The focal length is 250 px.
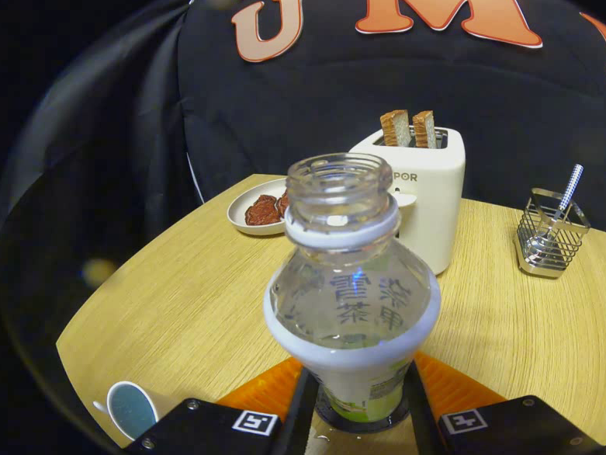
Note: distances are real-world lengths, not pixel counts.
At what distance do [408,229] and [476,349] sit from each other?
5.98 inches

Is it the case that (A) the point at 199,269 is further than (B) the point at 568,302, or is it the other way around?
(A) the point at 199,269

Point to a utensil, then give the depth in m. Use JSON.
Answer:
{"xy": [548, 236], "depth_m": 0.198}

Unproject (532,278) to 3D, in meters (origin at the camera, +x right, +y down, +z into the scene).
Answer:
(0.280, 0.068, 0.214)

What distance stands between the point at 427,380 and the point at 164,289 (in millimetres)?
398

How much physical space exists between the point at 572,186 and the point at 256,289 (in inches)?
18.03

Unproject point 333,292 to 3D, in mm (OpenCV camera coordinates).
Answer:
(9, 22, 75)

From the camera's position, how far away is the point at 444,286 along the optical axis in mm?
249

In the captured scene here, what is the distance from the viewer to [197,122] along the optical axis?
842 mm

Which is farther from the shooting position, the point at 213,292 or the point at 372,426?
the point at 213,292

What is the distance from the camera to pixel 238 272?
0.360 meters

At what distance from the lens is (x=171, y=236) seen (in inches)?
20.70

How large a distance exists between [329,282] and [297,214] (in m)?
0.025

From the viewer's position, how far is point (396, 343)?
6.7cm

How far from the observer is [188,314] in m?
0.302

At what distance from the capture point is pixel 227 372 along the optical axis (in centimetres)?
21.6

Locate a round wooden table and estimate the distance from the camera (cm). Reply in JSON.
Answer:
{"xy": [185, 310], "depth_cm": 31.1}

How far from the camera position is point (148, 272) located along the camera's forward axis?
42.4cm

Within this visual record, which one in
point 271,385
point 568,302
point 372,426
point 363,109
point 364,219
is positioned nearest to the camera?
point 364,219

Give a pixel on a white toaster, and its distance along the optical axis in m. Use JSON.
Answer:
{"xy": [429, 193], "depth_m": 0.202}
